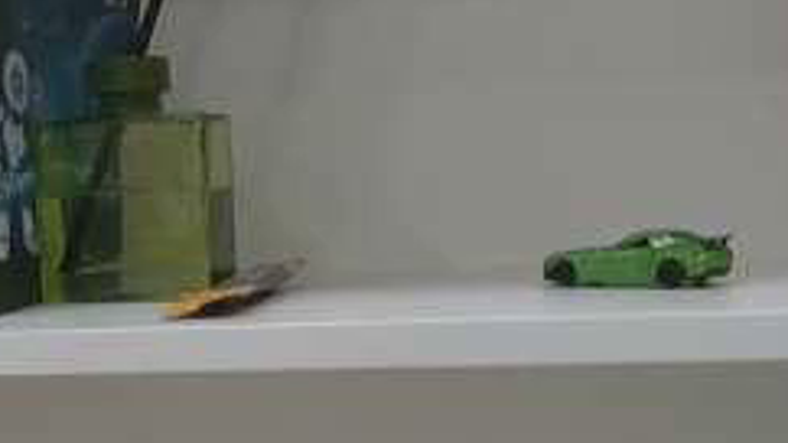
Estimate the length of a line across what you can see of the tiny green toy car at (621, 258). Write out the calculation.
Real size ≈ 8.2 cm
Endpoints: (545, 258), (737, 258)
Size in the image = 737 − 545 = 192 px
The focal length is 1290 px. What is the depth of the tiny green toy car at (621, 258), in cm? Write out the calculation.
Depth = focal length × real size ÷ size in the image = 1290 × 8.2 ÷ 192 = 55.1 cm
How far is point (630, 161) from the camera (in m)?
0.691
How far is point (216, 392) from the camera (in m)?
0.759
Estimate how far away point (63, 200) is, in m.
0.630
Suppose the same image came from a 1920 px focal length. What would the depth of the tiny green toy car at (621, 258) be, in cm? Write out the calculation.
Depth = focal length × real size ÷ size in the image = 1920 × 8.2 ÷ 192 = 82.0 cm
